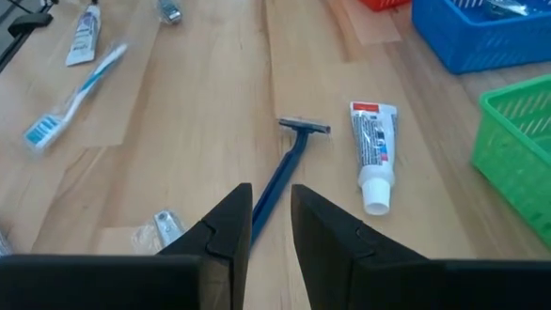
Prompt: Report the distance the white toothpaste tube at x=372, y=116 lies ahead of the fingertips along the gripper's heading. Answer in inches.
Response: 5.5 in

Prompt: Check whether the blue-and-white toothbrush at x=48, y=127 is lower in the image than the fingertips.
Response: No

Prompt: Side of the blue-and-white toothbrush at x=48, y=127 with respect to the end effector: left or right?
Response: Left

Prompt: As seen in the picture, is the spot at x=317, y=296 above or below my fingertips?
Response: Below

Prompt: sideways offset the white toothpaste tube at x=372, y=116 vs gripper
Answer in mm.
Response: 88 mm right

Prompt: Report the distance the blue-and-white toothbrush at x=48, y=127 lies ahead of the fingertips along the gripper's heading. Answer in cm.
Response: 17.1 cm

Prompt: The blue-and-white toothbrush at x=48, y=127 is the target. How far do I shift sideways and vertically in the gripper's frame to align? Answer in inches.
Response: 7.7 in left and 1.1 in down

